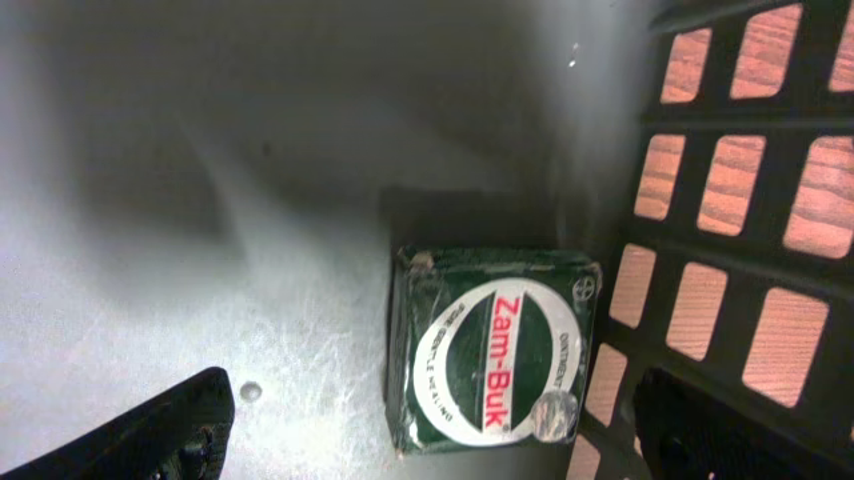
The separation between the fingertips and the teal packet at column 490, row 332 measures forty-three millimetres.
